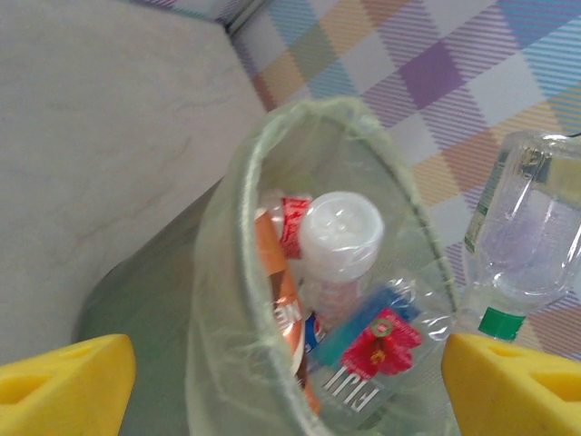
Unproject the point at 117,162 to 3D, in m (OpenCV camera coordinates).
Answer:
(-0.211, -0.072, 0.447)

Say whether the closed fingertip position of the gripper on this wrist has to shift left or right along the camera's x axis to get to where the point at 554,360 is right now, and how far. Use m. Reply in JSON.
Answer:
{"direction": "right", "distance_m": 0.055}

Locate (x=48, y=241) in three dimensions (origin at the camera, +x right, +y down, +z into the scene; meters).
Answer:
(-0.238, 0.022, 0.355)

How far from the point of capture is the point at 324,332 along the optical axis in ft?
0.974

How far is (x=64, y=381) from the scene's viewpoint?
0.217 feet

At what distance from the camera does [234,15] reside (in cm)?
77.8

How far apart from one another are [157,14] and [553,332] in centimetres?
91.5

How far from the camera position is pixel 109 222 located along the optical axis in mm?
410

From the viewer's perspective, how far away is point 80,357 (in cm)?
7.7

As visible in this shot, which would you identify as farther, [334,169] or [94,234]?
[94,234]

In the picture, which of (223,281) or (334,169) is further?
(334,169)

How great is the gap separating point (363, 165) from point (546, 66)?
0.454 meters

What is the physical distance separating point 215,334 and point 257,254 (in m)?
0.042

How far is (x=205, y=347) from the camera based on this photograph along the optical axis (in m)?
0.167

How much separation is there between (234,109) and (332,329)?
51.3 centimetres

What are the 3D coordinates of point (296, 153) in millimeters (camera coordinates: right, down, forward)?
(9, -53, 292)

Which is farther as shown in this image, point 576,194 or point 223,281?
point 576,194

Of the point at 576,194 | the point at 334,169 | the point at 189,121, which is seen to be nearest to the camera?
the point at 576,194

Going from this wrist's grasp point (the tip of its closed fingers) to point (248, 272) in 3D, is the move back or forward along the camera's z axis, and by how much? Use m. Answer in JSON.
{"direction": "forward", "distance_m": 0.057}

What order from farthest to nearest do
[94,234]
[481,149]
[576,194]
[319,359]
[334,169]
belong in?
[481,149] > [94,234] > [334,169] > [319,359] > [576,194]

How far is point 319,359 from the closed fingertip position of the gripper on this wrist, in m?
0.185

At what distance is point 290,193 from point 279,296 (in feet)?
0.370

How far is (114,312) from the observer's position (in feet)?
0.947

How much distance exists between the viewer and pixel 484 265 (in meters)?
0.235

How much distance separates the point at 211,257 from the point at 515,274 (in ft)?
0.621

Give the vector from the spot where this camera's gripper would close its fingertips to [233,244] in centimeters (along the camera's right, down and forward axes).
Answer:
(-2.4, -2.4, 6.5)

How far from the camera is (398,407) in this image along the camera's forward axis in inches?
11.42
